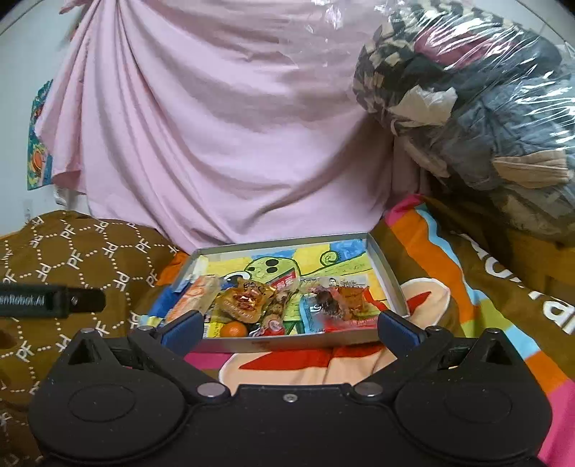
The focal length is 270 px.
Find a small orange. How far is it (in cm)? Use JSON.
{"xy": [233, 329], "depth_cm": 31.6}
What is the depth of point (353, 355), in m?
0.304
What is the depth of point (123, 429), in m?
0.036
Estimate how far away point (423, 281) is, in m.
0.340
